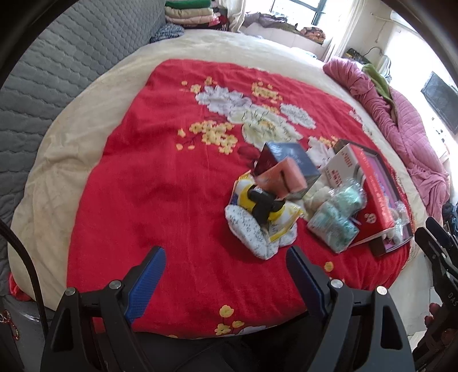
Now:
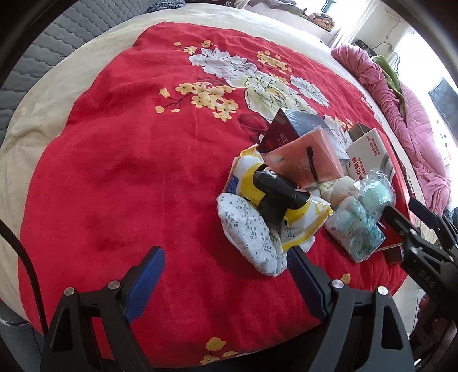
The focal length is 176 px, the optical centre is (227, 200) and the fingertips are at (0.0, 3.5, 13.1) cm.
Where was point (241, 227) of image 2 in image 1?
[240, 224]
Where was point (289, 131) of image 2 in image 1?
[272, 159]
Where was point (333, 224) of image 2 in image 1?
[312, 223]
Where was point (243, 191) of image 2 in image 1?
[241, 203]
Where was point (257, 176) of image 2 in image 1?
[249, 193]
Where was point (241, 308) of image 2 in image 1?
[244, 282]
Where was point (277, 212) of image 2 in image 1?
[264, 214]
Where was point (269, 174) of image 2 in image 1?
[257, 191]
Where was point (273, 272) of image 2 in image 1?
[264, 255]
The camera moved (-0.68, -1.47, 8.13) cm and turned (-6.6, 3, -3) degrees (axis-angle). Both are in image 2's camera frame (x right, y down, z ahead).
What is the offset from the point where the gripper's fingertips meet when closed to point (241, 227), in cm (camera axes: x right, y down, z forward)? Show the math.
In image 1: (240, 224)
Lens distortion: small
With the camera's turn undone = (240, 224) rotated by (6.6, -3, 3) degrees = (230, 204)
Disparity in y = 204 - 227 = -23 px
Pixels from centre = 204 - 200 = 4 px
Depth = (focal length * move down - pixels from centre * move ahead) / disparity = (176 * (-1.47) - 4 * 8.13) / (-23) = (-258.72 - 32.52) / (-23) = -291.24 / (-23) = 12.7 cm
Right of the camera = (x - centre x) * depth / focal length = (241 - 227) * 12.7 / 176 = 1.0 cm
Down from the camera = (y - centre y) * depth / focal length = (227 - 200) * 12.7 / 176 = 1.9 cm
Offset = (right, down, depth) - fingertips = (1.0, 1.9, 12.7) - (0.0, 3.5, 13.1) = (1.0, -1.6, -0.4) cm
Between the fingers? maybe
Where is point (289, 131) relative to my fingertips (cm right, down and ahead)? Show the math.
In image 1: (272, 159)
Lens distortion: too large to triangulate
Depth by eye: about 16.4 cm
Right of the camera: about 6.4 cm
Down from the camera: about -7.1 cm
Offset = (right, down, depth) - fingertips = (6.4, -7.1, 16.4) - (0.0, 3.5, 13.1) = (6.4, -10.6, 3.3) cm
Between the fingers? no
